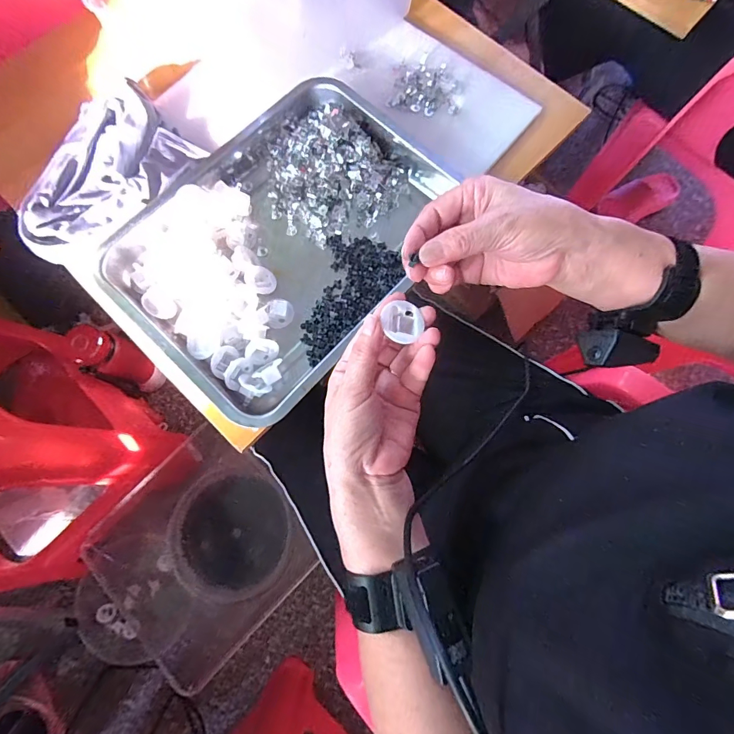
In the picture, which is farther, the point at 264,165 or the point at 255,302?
the point at 264,165

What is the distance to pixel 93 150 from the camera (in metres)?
0.459

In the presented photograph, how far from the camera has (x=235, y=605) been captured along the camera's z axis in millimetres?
829

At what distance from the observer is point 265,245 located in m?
0.459

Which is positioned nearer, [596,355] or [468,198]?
[468,198]

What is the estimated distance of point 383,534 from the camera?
28.0 cm

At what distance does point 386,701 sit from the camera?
0.865 feet

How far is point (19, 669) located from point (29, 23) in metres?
1.263

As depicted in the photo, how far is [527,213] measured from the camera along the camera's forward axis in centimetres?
26.7

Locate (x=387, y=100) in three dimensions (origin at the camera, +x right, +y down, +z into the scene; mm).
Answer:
(27, -348, 508)

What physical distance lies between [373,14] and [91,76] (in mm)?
402

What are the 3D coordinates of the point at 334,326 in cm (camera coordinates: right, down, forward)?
(-3.6, -4.5, 43.1)

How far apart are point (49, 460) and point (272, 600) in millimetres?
530

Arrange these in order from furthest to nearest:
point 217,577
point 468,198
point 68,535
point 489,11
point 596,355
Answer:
point 489,11 → point 217,577 → point 68,535 → point 596,355 → point 468,198

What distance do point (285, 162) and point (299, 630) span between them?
3.174ft

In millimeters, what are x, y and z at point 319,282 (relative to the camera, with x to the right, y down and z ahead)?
(-56, -98, 450)

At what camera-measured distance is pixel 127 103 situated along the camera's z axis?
0.482m

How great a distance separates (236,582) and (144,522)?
24.7 centimetres

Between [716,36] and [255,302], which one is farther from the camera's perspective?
[716,36]

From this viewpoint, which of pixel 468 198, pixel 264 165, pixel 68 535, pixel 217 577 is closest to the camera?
pixel 468 198

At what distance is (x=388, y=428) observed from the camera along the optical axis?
0.305 metres

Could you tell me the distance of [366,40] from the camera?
0.590m

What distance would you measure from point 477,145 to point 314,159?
0.729 ft
